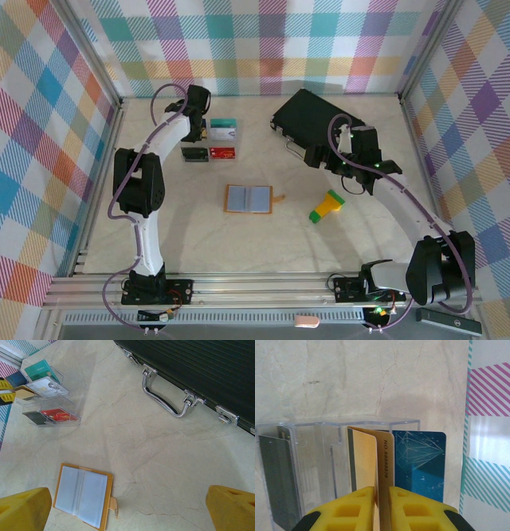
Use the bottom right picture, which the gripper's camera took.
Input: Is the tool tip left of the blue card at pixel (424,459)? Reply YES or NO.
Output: YES.
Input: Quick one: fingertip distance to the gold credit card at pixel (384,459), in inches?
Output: Around 0.8 inches, I'd say.
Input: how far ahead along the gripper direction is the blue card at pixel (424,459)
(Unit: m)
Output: 0.015 metres from the fingertips.
